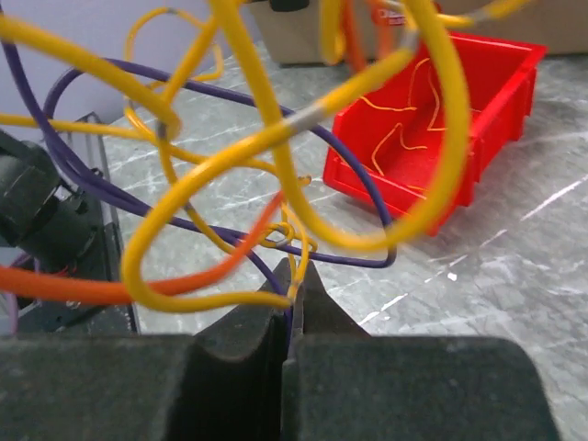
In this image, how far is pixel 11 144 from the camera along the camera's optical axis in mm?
367

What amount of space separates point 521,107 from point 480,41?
0.237ft

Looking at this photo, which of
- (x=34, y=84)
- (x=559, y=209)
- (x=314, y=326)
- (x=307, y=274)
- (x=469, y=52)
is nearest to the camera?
(x=314, y=326)

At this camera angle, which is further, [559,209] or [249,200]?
[249,200]

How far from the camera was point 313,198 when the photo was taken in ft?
1.325

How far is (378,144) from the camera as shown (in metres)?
0.379

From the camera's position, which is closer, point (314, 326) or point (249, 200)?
point (314, 326)

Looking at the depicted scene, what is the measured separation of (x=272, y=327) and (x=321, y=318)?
1.2 cm

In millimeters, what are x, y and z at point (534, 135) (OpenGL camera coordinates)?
(227, 80, -364)

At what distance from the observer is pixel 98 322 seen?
396mm

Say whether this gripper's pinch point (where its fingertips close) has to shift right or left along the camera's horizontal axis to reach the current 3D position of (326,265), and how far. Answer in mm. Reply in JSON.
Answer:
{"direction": "right", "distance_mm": 28}

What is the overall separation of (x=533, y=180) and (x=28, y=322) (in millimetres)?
509

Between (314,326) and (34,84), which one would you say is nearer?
(314,326)

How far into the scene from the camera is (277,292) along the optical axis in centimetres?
10.9

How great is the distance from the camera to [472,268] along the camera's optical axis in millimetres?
306

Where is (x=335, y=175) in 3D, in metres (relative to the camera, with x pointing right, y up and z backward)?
(0.038, 0.041, -0.362)

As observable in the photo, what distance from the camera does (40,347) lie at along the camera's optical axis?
0.034 metres

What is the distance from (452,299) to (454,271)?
0.081 ft

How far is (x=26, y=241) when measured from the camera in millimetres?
399

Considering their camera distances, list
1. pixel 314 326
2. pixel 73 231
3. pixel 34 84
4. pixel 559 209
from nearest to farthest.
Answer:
pixel 314 326
pixel 559 209
pixel 73 231
pixel 34 84

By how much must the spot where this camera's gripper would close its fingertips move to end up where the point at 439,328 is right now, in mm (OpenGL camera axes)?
(106, -61, -139)

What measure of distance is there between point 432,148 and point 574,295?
0.183 m

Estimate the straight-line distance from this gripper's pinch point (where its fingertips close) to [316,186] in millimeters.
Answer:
271

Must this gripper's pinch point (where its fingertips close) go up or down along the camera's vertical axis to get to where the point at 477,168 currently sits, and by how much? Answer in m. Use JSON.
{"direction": "up", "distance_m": 0.060}

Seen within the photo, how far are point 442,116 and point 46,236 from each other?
0.421 m

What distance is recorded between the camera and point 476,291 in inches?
11.61

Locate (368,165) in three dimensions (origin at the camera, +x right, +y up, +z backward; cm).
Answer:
(7.5, 5.4, -39.4)
